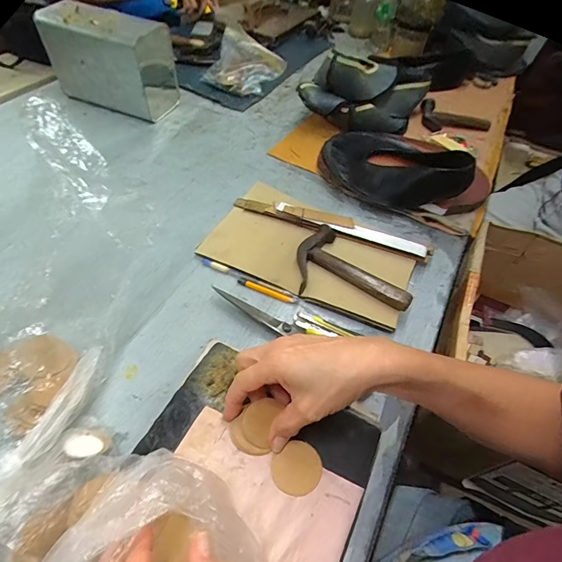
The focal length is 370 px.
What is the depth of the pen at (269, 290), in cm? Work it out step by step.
Edges: (237, 279), (295, 301)
Actual span across the view ≈ 8.6 cm
Span in the image = sqrt((295 - 237)^2 + (301 - 279)^2) = 62 px
Depth = focal length * actual span / span in the image = 370 * 8.6 / 62 = 51.3 cm
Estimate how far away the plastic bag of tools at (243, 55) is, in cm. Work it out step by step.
Edges: (221, 39), (286, 69)
Actual span across the view ≈ 17.0 cm
Span in the image = sqrt((286 - 221)^2 + (69 - 39)^2) = 72 px
Depth = focal length * actual span / span in the image = 370 * 17.0 / 72 = 87.4 cm
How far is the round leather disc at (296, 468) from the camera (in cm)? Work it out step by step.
Edges: (296, 439), (296, 497)
Actual span across the view ≈ 5.3 cm
Span in the image = 497 - 439 = 58 px
Depth = focal length * actual span / span in the image = 370 * 5.3 / 58 = 33.8 cm
